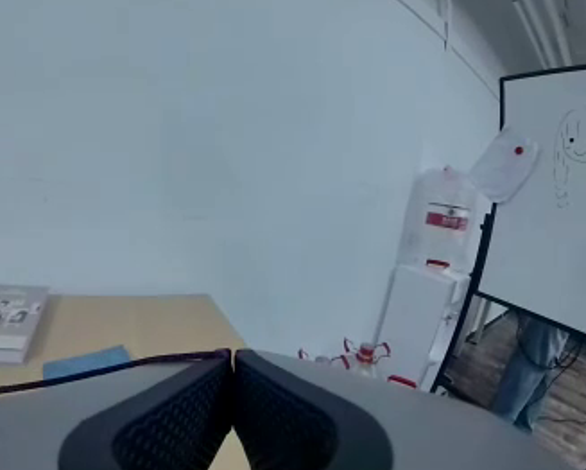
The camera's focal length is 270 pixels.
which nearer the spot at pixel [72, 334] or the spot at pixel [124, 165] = the spot at pixel [72, 334]
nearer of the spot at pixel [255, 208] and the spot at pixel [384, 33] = the spot at pixel [255, 208]
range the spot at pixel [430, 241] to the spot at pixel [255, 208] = 33.3 in
